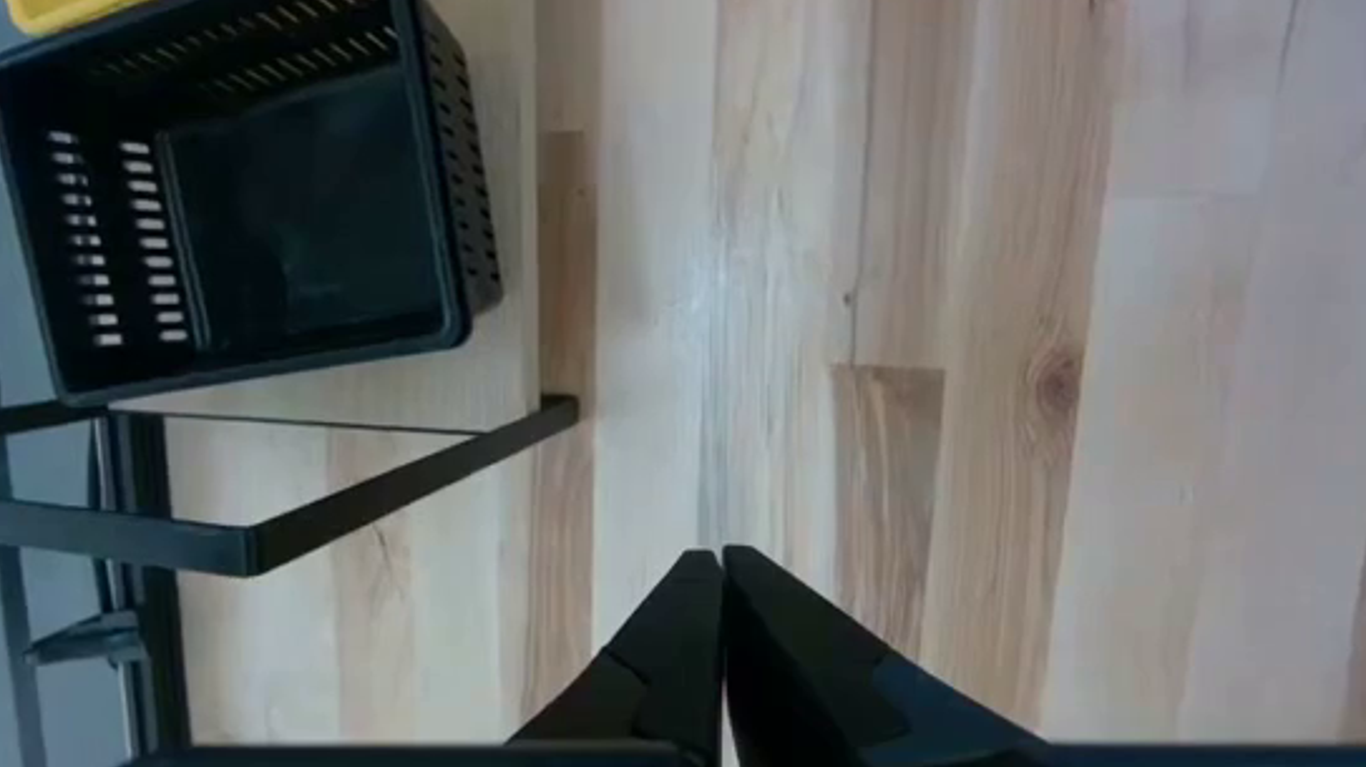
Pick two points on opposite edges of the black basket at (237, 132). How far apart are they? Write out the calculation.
Physical span ≈ 15.5 cm
Edge pixels: (17, 214), (476, 142)
Span in pixels = √((476 - 17)² + (214 - 142)²) = 465 px
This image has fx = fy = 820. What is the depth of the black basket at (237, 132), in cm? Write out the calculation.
Depth = focal length × physical span / span in pixels = 820 × 15.5 / 465 = 27.3 cm
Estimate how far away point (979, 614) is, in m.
0.299
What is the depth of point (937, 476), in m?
0.295
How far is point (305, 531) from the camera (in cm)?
17.2
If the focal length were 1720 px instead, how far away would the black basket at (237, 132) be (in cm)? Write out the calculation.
Depth = focal length × physical span / span in pixels = 1720 × 15.5 / 465 = 57.3 cm
